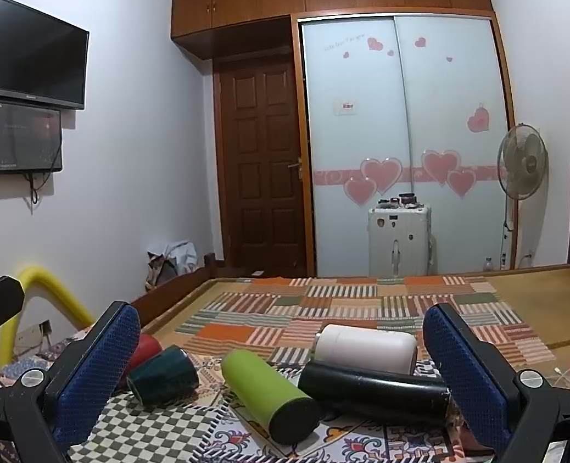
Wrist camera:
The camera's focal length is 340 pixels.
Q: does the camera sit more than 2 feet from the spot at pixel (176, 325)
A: Yes.
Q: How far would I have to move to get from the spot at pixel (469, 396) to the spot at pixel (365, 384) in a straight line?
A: Roughly 1.0 feet.
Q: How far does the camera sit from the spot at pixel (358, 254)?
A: Roughly 7.7 feet.
